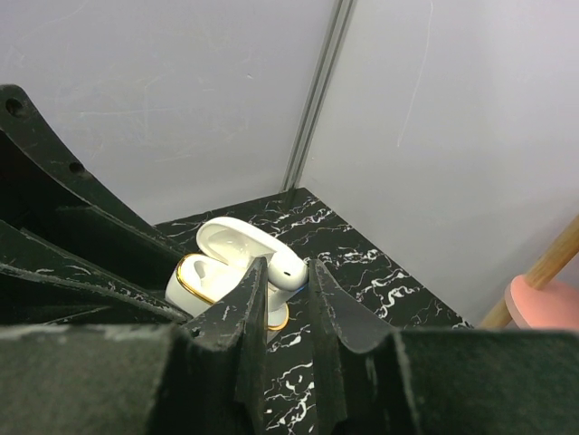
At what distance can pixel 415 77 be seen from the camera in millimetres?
656

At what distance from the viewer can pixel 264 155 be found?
84.4 centimetres

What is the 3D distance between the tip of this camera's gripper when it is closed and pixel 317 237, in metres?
0.648

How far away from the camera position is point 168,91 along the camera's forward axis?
1.952 ft

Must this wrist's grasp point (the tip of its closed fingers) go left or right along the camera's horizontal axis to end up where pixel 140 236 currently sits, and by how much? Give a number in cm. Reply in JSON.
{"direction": "left", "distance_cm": 6.7}

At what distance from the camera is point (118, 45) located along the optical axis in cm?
50.6

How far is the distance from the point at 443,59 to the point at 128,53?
1.693 ft

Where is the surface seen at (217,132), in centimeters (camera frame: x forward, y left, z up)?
(71.5, 15.2, 17.8)

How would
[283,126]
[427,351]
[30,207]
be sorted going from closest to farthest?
[427,351] → [30,207] → [283,126]

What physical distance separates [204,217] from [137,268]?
0.587m

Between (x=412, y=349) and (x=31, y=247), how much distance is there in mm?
140

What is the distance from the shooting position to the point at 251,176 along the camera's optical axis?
2.823 ft

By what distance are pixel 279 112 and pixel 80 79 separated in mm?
398

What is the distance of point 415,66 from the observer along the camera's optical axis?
0.650 metres

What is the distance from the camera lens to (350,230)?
0.854m

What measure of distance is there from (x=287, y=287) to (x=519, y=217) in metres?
0.591

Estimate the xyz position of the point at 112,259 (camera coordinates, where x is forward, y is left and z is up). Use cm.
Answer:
(16.9, 8.6, -1.8)

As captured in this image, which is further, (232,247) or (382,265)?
(382,265)

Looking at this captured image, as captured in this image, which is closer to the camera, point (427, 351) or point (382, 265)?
point (427, 351)

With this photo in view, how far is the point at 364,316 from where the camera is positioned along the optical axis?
8.6 cm

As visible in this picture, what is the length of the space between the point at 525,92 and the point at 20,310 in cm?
65.7

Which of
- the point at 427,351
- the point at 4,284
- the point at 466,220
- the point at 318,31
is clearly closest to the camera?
the point at 427,351

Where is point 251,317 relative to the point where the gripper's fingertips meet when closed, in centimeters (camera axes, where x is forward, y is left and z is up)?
(-6.2, 0.9, -0.4)

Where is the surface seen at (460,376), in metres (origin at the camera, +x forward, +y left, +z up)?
(0.031, -0.015, -0.014)

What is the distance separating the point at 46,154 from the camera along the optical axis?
14.7 centimetres

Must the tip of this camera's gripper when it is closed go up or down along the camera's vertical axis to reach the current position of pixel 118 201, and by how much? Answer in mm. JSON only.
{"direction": "up", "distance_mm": 28}

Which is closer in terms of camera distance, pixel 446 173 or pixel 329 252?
pixel 446 173
